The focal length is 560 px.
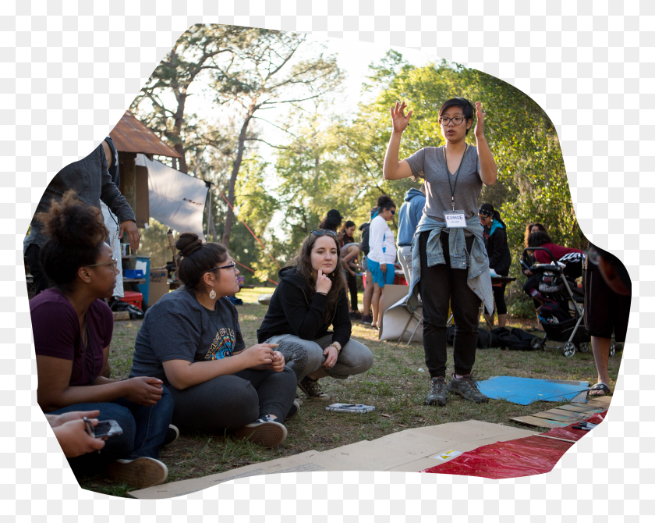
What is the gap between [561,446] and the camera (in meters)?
2.40

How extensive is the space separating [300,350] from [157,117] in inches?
49.9

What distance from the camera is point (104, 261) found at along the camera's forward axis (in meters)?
1.85

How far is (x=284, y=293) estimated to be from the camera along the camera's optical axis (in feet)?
9.37

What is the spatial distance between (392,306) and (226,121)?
3303 mm

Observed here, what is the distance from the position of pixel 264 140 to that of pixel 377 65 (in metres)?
0.64

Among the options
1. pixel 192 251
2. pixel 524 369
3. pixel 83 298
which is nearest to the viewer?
pixel 83 298

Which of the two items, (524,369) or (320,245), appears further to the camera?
(524,369)

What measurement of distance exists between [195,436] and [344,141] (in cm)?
148

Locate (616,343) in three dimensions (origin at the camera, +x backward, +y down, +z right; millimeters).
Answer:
(-3150, 455, 1614)

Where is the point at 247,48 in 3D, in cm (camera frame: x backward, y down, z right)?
(-230, -87, -33)

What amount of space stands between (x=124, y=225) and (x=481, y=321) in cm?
293

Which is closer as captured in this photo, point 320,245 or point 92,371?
point 92,371

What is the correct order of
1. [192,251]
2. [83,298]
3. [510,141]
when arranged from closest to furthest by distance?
[83,298]
[192,251]
[510,141]

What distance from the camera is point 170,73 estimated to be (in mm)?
2168

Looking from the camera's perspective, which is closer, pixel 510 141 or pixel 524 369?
pixel 510 141

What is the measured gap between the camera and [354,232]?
394cm

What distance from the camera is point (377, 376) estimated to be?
3.75 meters

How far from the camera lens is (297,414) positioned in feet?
9.20

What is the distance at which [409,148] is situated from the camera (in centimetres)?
295

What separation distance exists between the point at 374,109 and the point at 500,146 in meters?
0.67

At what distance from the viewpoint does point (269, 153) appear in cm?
241

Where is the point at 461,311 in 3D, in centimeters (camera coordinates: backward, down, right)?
(-315, 28, 75)
